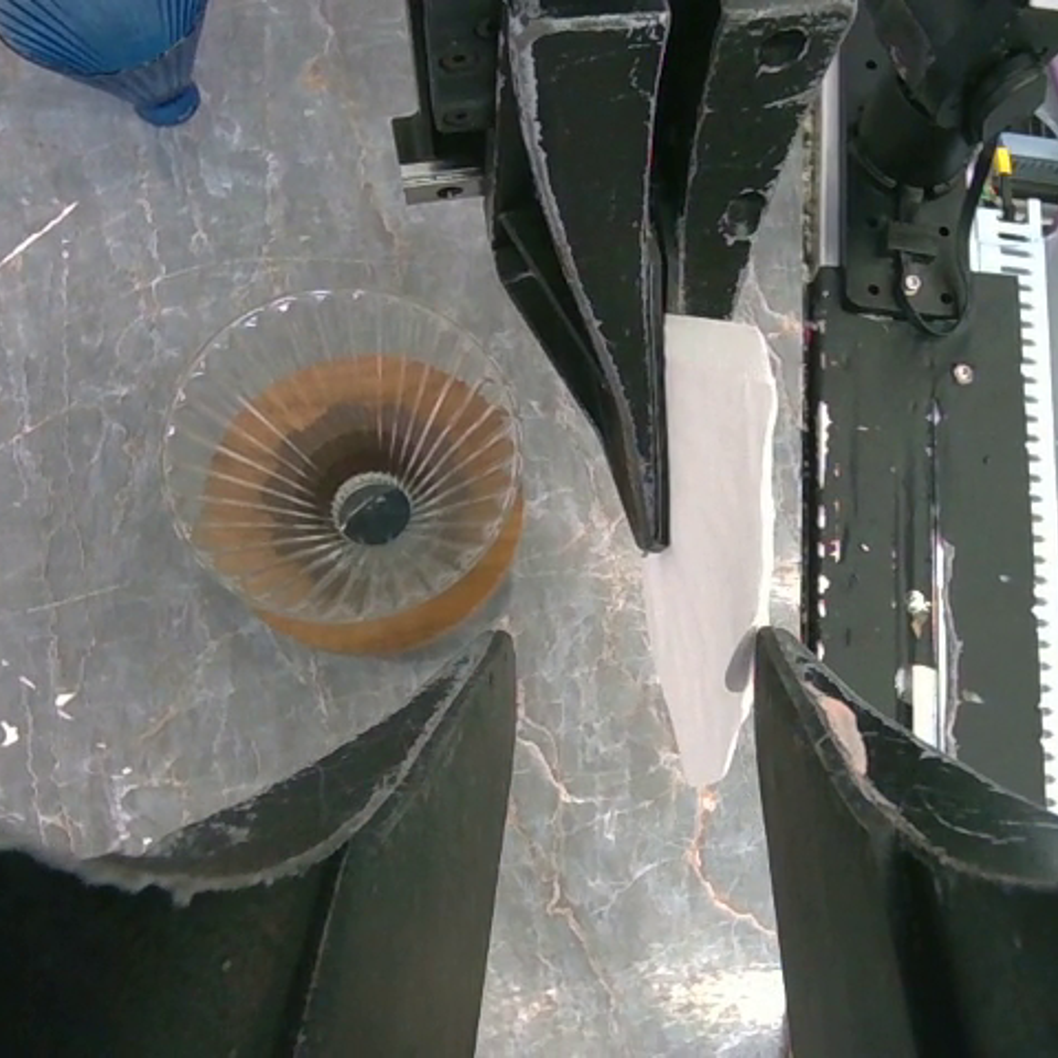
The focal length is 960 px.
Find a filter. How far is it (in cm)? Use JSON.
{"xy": [344, 468], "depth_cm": 30.6}
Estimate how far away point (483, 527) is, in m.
0.282
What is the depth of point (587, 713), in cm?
44.1
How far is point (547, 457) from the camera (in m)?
0.467
